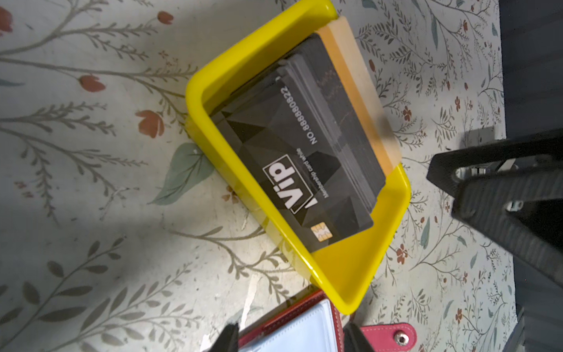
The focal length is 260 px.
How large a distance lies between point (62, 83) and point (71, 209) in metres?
0.04

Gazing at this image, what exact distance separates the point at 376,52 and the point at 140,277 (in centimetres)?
22.9

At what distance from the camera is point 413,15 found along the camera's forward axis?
268mm

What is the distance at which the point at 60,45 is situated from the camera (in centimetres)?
10.3

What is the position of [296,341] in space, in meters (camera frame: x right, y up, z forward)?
(0.009, -0.093, 0.153)

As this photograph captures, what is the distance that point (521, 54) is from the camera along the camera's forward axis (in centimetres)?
46.5

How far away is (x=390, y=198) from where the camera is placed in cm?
17.2

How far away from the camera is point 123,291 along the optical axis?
111mm

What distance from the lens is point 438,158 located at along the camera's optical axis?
150 mm

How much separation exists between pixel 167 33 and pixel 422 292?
298 mm

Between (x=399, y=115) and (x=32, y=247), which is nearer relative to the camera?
(x=32, y=247)

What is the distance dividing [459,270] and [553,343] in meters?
0.39

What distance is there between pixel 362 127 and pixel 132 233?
11.8cm

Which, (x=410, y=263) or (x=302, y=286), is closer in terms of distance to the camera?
(x=302, y=286)

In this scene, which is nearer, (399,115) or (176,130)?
(176,130)

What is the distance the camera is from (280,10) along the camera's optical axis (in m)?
0.17

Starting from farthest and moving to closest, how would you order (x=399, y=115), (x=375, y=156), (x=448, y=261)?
(x=448, y=261) → (x=399, y=115) → (x=375, y=156)

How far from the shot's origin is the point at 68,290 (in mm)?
100

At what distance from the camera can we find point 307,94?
116mm

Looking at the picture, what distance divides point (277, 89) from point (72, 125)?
0.08 metres

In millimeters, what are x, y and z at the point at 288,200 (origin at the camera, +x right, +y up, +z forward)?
(4, -12, 135)

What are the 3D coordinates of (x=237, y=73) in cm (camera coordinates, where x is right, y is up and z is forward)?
(-1.8, 3.9, 11.2)

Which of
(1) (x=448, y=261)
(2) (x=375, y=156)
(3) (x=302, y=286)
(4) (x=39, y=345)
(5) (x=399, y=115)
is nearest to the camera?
(4) (x=39, y=345)
